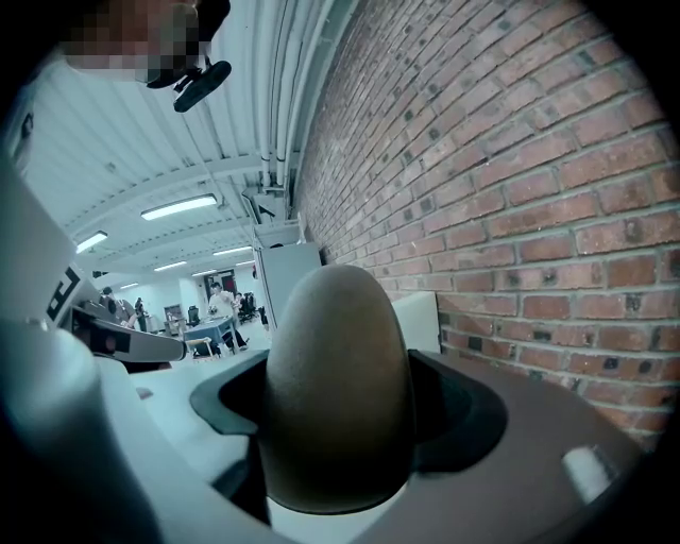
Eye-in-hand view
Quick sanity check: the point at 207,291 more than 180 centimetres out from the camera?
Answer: yes
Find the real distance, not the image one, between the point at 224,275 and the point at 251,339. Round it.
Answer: About 180 centimetres apart.
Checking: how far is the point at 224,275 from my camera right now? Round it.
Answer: 369 centimetres or so.
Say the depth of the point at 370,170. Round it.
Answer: About 64 centimetres from the camera.
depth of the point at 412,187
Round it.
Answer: It's roughly 47 centimetres from the lens.
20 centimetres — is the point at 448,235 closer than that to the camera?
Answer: no
